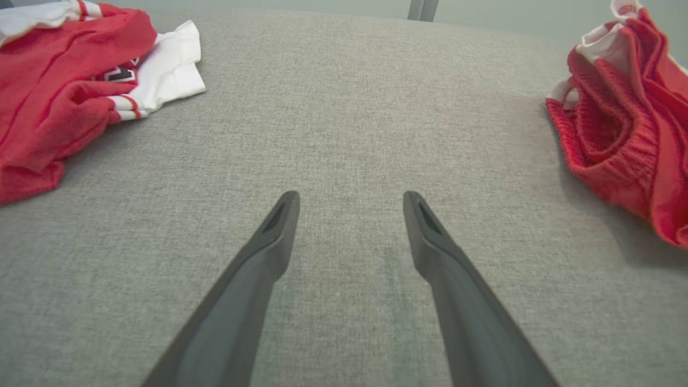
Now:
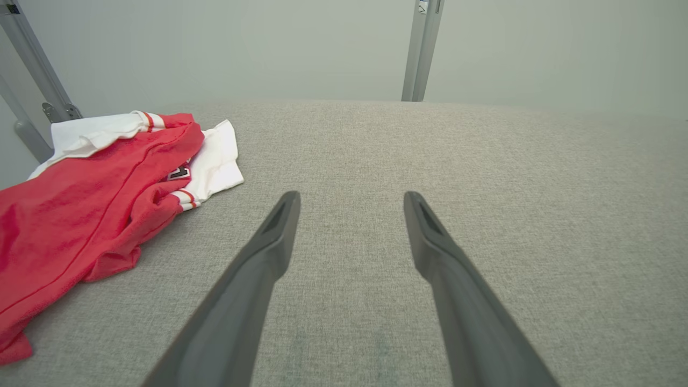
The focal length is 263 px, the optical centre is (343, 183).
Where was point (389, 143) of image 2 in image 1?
[394, 57]
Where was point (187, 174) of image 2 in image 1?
[131, 77]
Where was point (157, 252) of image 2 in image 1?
[87, 170]
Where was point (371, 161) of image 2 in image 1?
[371, 75]
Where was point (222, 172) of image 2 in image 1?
[177, 75]
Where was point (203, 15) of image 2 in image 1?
out of view
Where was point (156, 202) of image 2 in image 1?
[76, 100]
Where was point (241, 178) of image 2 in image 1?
[202, 86]
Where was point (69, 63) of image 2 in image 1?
out of view
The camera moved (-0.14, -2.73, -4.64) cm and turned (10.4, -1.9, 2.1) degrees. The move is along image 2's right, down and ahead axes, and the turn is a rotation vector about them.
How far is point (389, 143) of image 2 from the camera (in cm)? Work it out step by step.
Match in image 1: (394, 57)
Lens distortion: small
Corrected for the turn = (394, 57) rotated by (-10.4, 1.9, -2.1) degrees = (396, 109)
Parallax in y = 109 - 143 = -34 px
Pixels from centre = 109 - 183 = -74 px
Depth = (focal length * move down - pixels from centre * move ahead) / parallax = (263 * (-2.73) - (-74) * (-4.64)) / (-34) = (-717.99 - 343.36) / (-34) = -1061.35 / (-34) = 31.2 cm
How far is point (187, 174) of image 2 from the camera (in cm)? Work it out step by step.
Match in image 1: (131, 77)
Lens distortion: too large to triangulate
Depth ~ 24.3 cm
